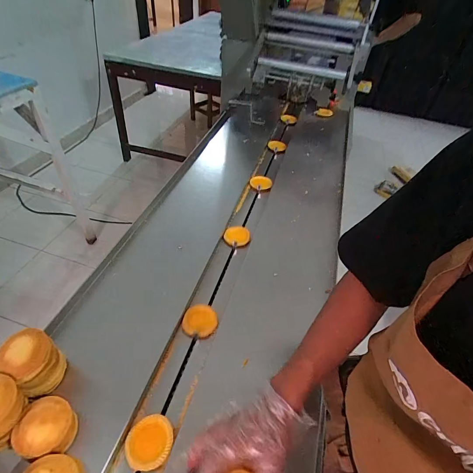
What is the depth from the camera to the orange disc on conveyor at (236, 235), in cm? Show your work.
Edge pixels: (222, 237), (250, 237)
Real size across the view ≈ 7.4 cm
Apparent size = 250 - 222 = 28 px
Focal length ≈ 300 px
Depth = focal length · real size / apparent size = 300 · 7.4 / 28 = 79.3 cm
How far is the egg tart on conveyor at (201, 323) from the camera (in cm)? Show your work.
Edge pixels: (181, 321), (218, 321)
Real size across the view ≈ 7.4 cm
Apparent size = 218 - 181 = 37 px
Depth = focal length · real size / apparent size = 300 · 7.4 / 37 = 60.0 cm
